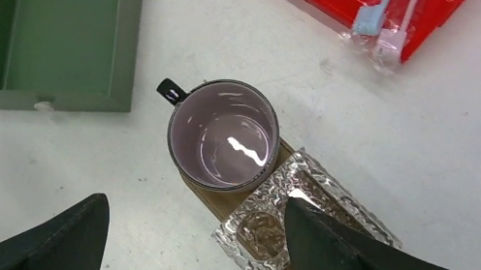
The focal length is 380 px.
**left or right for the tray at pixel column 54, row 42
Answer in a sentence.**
To grasp the tray at pixel column 54, row 42, the jaws have to slide left.

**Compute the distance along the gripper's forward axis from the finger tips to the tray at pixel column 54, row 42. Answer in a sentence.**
The approach-axis offset between the TCP and the tray at pixel column 54, row 42 is 13.5 inches.

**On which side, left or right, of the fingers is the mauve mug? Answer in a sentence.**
From the hand's current position, the mauve mug is to the right.

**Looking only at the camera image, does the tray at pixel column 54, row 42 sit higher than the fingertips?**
Yes.

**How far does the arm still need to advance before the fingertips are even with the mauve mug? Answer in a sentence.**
Along where the gripper points, the separation between its tips and the mauve mug is 7.7 inches.

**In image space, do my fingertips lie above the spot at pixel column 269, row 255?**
Yes.

